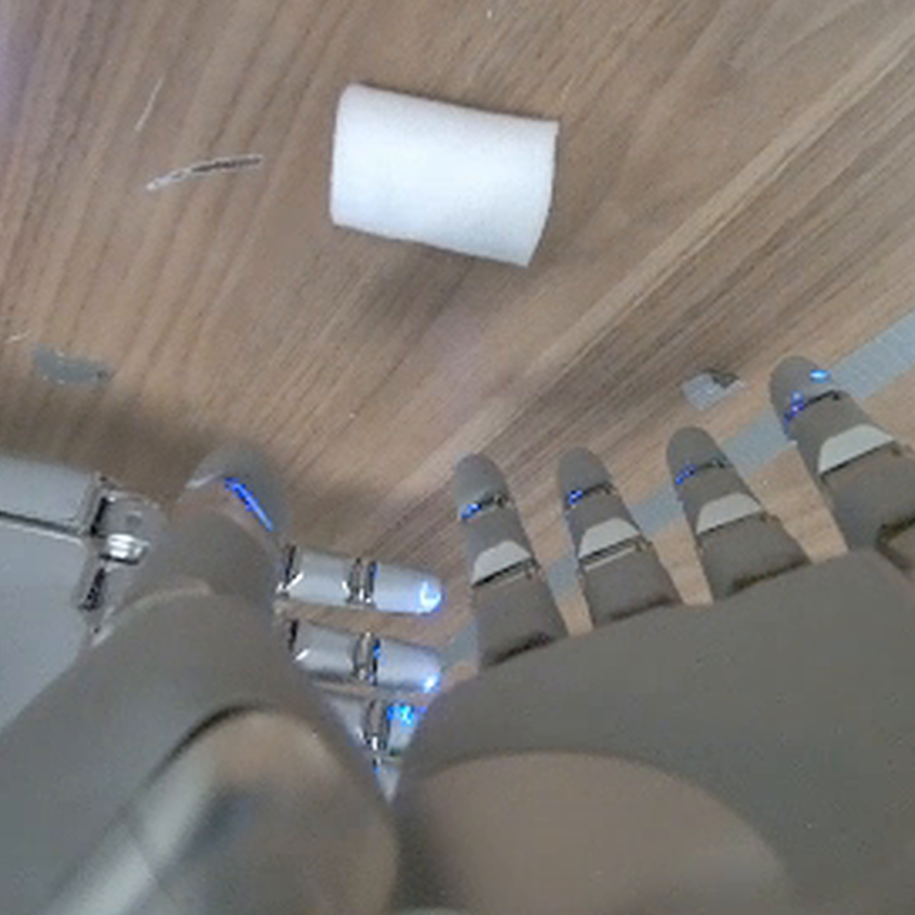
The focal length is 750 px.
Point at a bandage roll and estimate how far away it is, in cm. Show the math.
Location: (445, 176)
Opposite edges: (332, 155), (553, 197)
Apparent size = √((553 - 332)² + (197 - 155)²) = 225 px
Actual size ≈ 5.4 cm
Depth = focal length × actual size / apparent size = 750 × 5.4 / 225 = 18.0 cm
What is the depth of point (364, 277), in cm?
23.4
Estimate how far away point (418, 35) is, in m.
0.185
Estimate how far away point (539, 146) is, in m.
0.181
